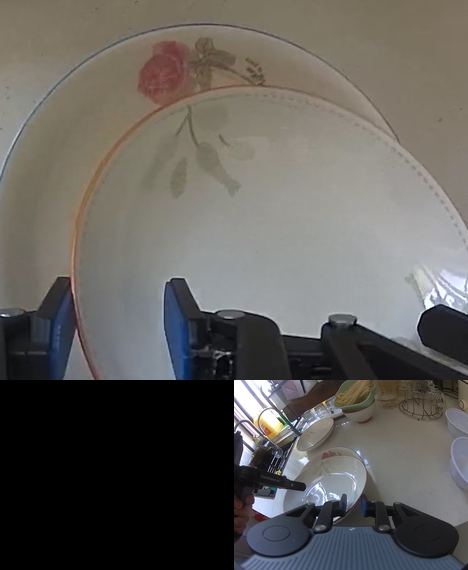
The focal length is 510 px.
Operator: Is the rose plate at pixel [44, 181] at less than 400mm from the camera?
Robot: yes
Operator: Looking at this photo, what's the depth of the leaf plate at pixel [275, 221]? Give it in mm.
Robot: 227mm
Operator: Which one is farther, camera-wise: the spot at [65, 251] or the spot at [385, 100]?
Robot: the spot at [385, 100]
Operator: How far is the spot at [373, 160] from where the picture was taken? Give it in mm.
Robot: 227mm
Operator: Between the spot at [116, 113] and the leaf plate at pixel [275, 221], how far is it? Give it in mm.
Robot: 83mm
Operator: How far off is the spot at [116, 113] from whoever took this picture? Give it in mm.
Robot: 208mm
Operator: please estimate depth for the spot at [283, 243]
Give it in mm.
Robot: 228mm
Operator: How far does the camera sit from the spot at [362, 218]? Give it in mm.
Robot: 232mm
